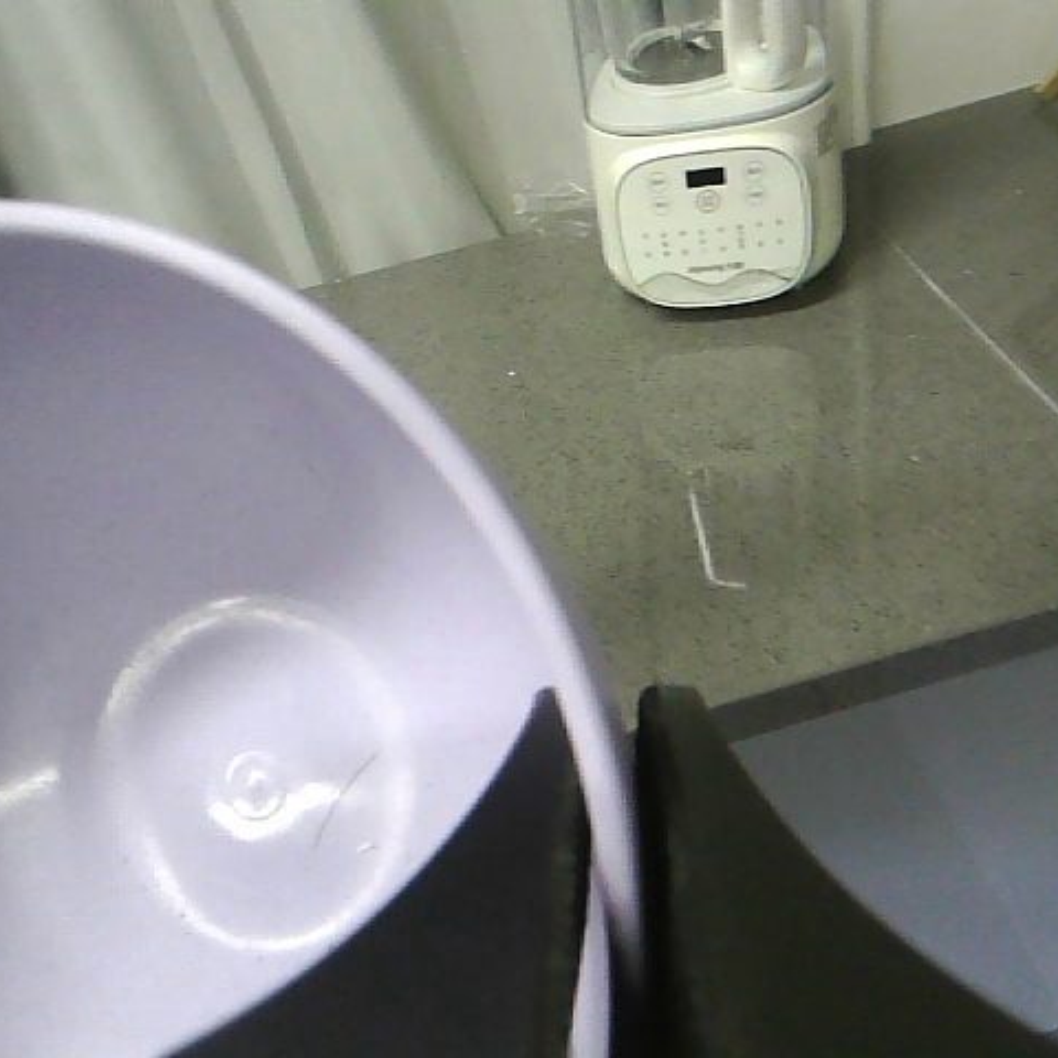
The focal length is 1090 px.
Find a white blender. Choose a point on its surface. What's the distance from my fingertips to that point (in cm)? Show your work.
Where the fingertips would meet: at (622, 768), depth: about 12.0 cm
White blender: at (713, 111), depth: about 80.9 cm
Forward = object depth - fingertip depth = 80.9 - 12.0 = 68.9 cm
Right of the fingertips: about 6.7 cm
Down from the fingertips: about -31.3 cm
Straight-line distance = sqrt(forward^2 + right^2 + down^2) = sqrt(68.9^2 + 6.7^2 + (-31.3)^2) = 76.0 cm
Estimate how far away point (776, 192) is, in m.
0.824
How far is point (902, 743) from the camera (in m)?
0.694
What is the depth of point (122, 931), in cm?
16.4
